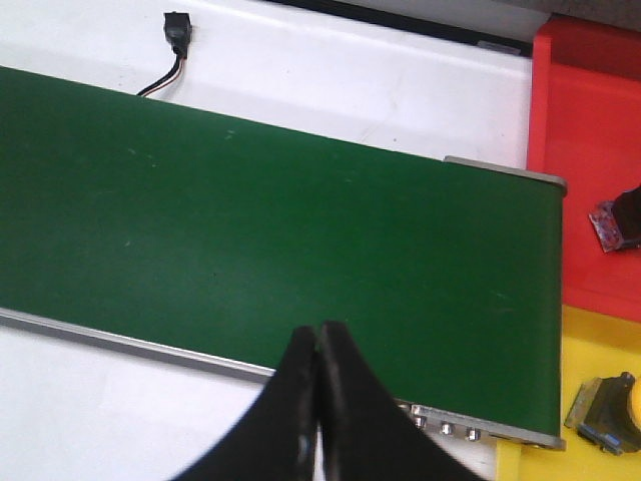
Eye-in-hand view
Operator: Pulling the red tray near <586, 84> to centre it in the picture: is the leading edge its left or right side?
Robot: left
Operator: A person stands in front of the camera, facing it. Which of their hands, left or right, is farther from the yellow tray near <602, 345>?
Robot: right
